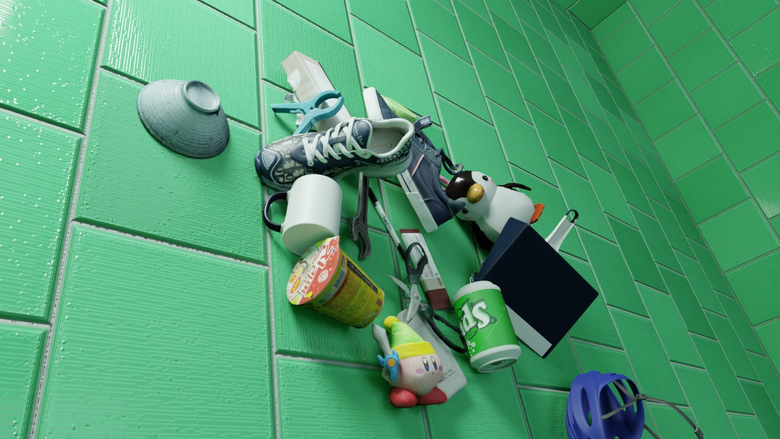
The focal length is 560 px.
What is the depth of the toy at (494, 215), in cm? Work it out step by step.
Edges: (450, 179), (496, 240)
Real size ≈ 16.0 cm
Size in pixels = sqrt((496 - 450)^2 + (240 - 179)^2) = 76 px
Depth = focal length * real size / size in pixels = 560 * 16.0 / 76 = 117.9 cm
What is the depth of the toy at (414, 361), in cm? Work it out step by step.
Edges: (391, 315), (413, 406)
Real size ≈ 13.5 cm
Size in pixels = sqrt((413 - 391)^2 + (406 - 315)^2) = 94 px
Depth = focal length * real size / size in pixels = 560 * 13.5 / 94 = 80.4 cm
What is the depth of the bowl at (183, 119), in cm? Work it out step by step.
Edges: (139, 118), (227, 118)
Real size ≈ 12.3 cm
Size in pixels = 227 - 139 = 88 px
Depth = focal length * real size / size in pixels = 560 * 12.3 / 88 = 78.3 cm
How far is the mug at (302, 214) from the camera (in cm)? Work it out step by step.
Edges: (267, 227), (338, 183)
Real size ≈ 12.1 cm
Size in pixels = sqrt((338 - 267)^2 + (227 - 183)^2) = 84 px
Depth = focal length * real size / size in pixels = 560 * 12.1 / 84 = 80.7 cm
